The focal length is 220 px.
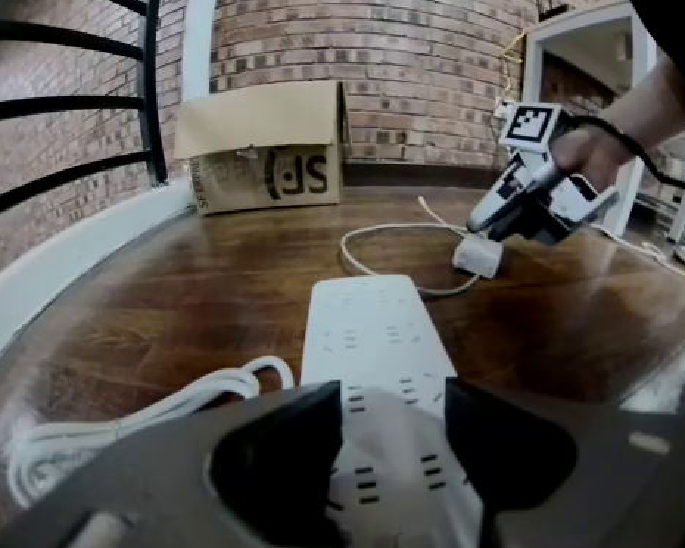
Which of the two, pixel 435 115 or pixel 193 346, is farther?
pixel 435 115

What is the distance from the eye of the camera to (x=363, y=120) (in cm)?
73.4

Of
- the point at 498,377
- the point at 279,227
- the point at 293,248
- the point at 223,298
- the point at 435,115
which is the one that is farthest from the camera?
the point at 435,115

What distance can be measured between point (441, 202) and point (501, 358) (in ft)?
1.648

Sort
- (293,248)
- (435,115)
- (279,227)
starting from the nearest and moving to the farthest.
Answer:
(293,248)
(279,227)
(435,115)

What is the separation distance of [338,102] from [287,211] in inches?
10.64

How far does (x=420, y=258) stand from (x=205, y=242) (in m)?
0.368

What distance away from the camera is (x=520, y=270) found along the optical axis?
0.852 ft

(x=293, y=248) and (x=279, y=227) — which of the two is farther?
(x=279, y=227)

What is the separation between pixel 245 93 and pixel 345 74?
1.472ft

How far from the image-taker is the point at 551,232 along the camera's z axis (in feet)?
0.700

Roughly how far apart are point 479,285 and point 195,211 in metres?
0.694

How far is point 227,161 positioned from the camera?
49.2cm

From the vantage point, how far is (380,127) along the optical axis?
29.54 inches

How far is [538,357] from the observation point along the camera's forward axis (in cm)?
14.3

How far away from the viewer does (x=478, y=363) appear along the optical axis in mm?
151

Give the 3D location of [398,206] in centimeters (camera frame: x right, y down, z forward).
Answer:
(13.3, -16.4, 51.0)

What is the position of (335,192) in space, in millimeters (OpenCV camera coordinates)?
(-22, -207, 544)

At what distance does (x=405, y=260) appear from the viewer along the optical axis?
0.297 metres

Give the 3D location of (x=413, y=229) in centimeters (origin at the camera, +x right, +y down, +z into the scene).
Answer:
(12.9, -8.4, 38.9)

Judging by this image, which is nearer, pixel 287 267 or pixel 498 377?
pixel 498 377

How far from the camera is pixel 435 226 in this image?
0.394 metres

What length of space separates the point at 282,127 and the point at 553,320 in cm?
57.6
